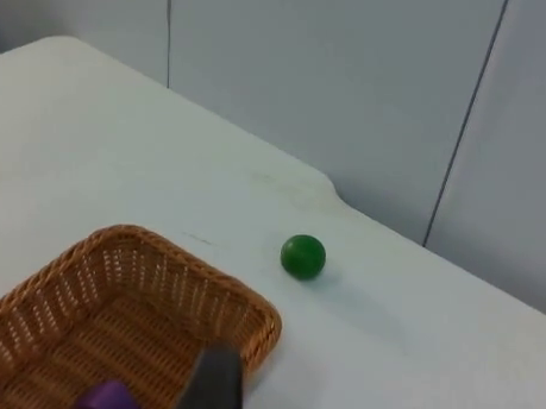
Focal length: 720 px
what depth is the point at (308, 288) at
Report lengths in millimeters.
Approximately 715 mm.
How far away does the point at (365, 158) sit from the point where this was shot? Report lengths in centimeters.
The depth is 82.6 cm.
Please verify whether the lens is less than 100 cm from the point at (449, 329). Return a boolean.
true
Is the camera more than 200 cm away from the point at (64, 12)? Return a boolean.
false
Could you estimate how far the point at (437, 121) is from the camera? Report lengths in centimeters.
It's about 74.4 cm away.
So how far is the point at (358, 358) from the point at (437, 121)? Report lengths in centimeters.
Roughly 25.5 cm in a straight line.
